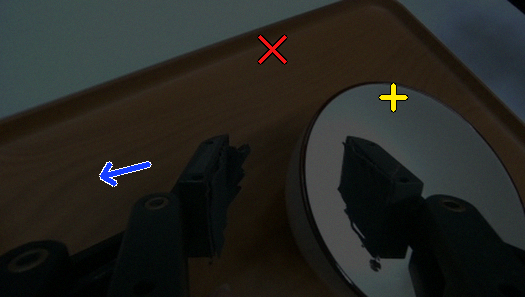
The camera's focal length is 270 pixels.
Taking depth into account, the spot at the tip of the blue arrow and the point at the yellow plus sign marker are 0.168 meters apart.
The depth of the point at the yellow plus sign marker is 0.150 meters.
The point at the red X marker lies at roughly 0.220 meters from the camera.
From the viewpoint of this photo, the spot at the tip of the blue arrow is 0.148 meters away.
